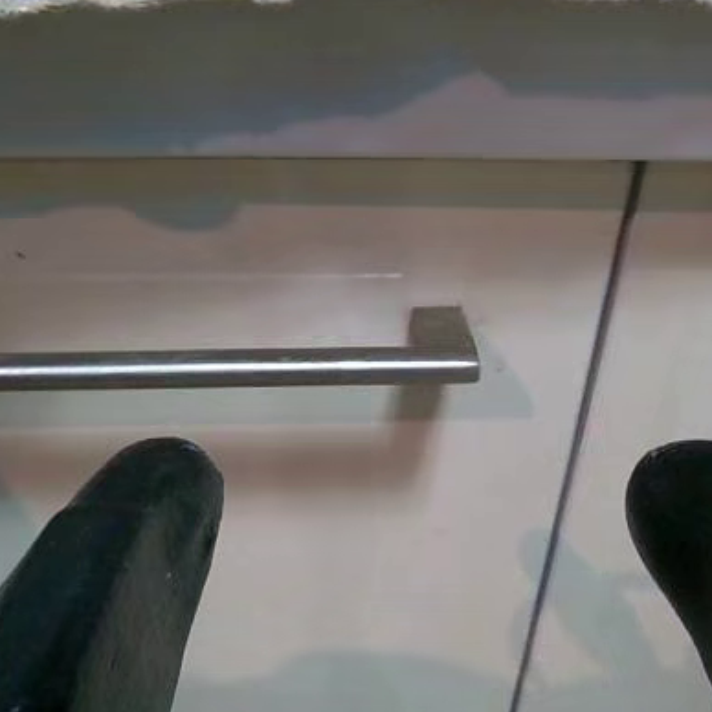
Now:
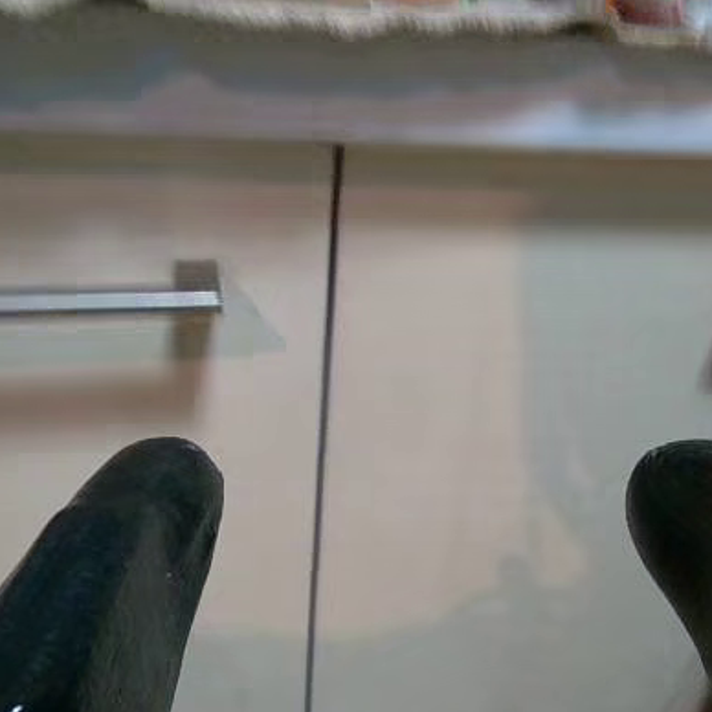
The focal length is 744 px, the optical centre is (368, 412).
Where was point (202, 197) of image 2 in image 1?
[455, 230]
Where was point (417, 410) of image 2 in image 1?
hidden
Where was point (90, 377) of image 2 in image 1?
[298, 440]
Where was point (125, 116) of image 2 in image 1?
[382, 135]
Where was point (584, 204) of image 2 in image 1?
out of view
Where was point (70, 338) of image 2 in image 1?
[279, 397]
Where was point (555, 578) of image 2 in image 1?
out of view
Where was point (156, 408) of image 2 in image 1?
[369, 475]
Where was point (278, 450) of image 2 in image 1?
[504, 526]
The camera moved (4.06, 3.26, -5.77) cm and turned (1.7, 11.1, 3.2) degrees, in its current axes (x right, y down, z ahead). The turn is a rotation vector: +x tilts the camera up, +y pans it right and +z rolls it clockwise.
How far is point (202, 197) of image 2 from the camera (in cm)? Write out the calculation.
In image 1: (455, 230)
Lens distortion: small
With the camera's turn undone = (455, 230) rotated by (-1.7, -11.1, -3.2) degrees = (301, 253)
Shift in x = 301 - 202 = 99 px
Pixels from centre = 301 - 368 = -67 px
Depth = (focal length * move right - pixels from centre * move ahead) / shift = (744 * 4.06 - (-67) * (-5.77)) / 99 = (3020.64 - 386.59) / 99 = 2634.05 / 99 = 26.6 cm
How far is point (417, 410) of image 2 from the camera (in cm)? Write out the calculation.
In image 1: hidden, so can't triangulate
Depth by eye: about 34.6 cm
